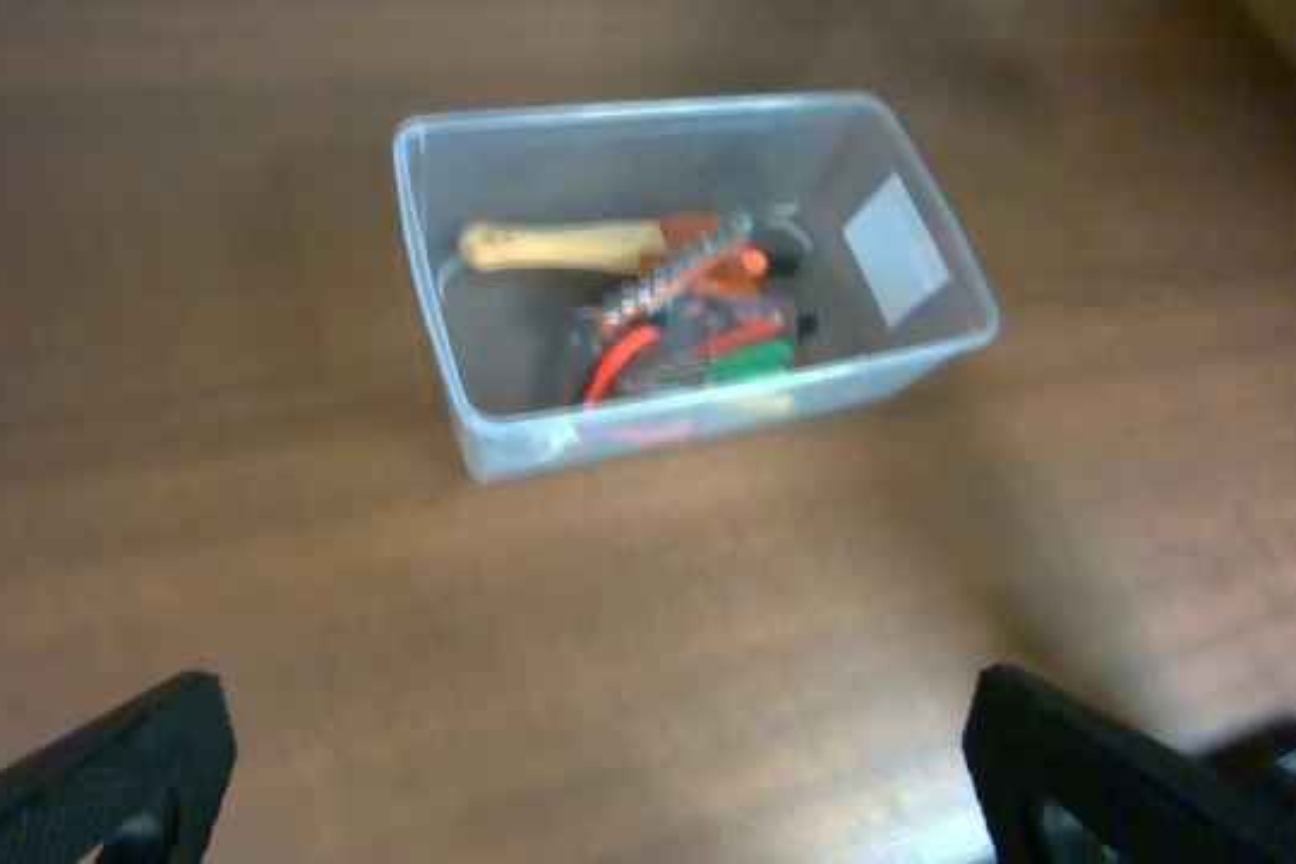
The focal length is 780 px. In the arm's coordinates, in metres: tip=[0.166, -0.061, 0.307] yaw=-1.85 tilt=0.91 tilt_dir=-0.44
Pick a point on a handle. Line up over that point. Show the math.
Handle: pixel (606, 243)
Going straight down, the gripper lands at: (462, 773)
Error right in the image: about 0.061 m
Error up in the image: about 0.306 m
Image right, in the arm's axes = (cos(yaw), sin(yaw)) = (cos(-1.85), sin(-1.85)) = (-0.276, -0.961)
Image up, in the arm's axes = (-sin(yaw), cos(yaw)) = (0.961, -0.276)
Move = error right * image right + error up * image up = 0.061 * (-0.276, -0.961) + 0.306 * (0.961, -0.276) = (0.277, -0.143) m
Target = tip + move = (0.166, -0.061) + (0.277, -0.143) = (0.443, -0.204) m
Distance to move = sqrt(0.277^2 + (-0.143)^2) = 0.312 m
Lined up to begin with (within 0.02 m)? 0.312 >= 0.02, so no
